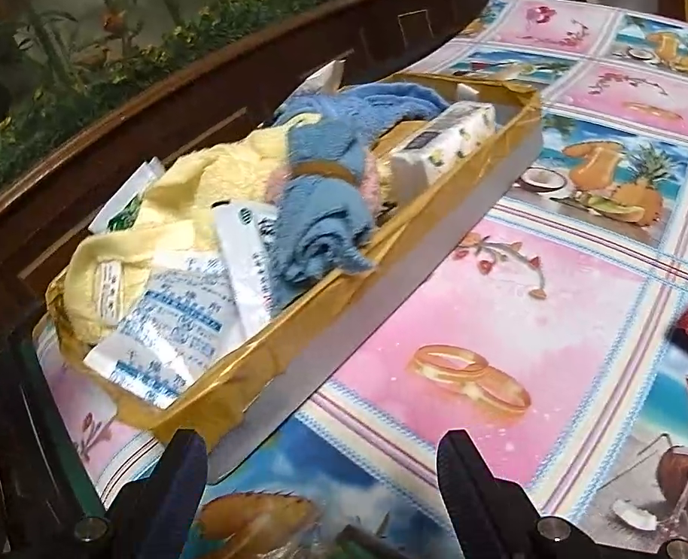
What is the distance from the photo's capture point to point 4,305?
0.774m

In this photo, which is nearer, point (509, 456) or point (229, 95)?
point (509, 456)

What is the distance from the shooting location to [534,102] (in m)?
0.254

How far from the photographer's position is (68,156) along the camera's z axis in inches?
31.30

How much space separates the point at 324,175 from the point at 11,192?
86.5 cm

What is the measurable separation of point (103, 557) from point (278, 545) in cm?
9.1

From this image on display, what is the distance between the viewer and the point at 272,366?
0.513ft

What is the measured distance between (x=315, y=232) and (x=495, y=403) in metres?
0.092

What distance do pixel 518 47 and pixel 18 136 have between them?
920 millimetres

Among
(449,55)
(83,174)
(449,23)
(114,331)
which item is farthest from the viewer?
(449,23)

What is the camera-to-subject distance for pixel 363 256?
15.7 centimetres

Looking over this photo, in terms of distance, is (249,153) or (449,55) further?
(449,55)

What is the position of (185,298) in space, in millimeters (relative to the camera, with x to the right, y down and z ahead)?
(-67, 7, 188)

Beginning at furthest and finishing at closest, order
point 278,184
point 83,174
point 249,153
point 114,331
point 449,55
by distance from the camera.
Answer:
1. point 83,174
2. point 449,55
3. point 249,153
4. point 278,184
5. point 114,331

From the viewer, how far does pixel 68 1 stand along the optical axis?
2.443ft

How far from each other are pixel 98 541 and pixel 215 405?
80 mm

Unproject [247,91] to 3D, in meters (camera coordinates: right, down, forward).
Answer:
(-0.233, -0.469, 1.064)

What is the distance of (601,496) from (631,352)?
64 millimetres

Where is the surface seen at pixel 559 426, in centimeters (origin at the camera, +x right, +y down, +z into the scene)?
(7.9, 5.2, 14.9)

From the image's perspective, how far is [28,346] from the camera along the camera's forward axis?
27.4cm

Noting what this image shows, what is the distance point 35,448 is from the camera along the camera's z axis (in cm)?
19.8

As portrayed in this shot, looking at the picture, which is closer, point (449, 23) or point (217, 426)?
point (217, 426)

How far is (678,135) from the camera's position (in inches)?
10.42
